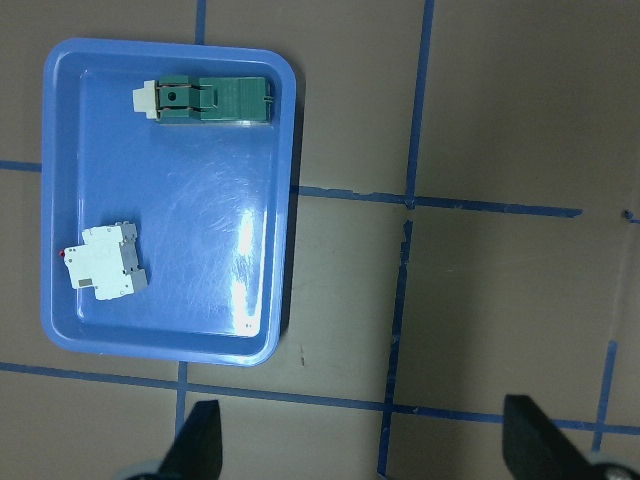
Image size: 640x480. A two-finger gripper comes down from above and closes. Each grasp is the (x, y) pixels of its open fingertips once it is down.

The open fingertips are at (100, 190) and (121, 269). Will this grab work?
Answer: No

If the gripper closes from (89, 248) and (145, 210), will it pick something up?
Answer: No

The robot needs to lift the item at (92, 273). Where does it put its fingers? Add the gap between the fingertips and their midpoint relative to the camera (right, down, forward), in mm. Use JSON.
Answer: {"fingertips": [[95, 223], [122, 299]], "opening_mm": 90, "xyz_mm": [-239, 22, 518]}

